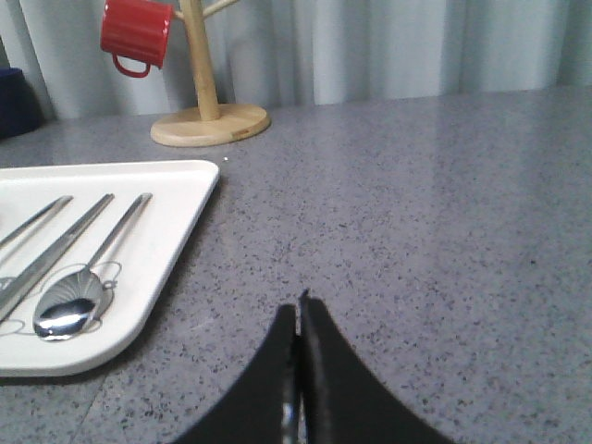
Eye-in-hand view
Can you measure the surface at 434,149 to the surface at 179,150 in m? Digits only.

0.276

Measure the straight-line distance from the surface at 342,305 to the surface at 19,22. In m, please. Digits only.

0.631

Between the surface at 573,414 and the surface at 545,406, how far is it in m? Digits only.

0.010

What distance is the surface at 179,150 from the camera at in m? Digits only.

0.517

does the surface at 19,22 exceed 1.4m in distance from the camera
Return a boolean.

false

Checking: how far is the surface at 545,406 from my camera right now in m? Digits only.

0.194

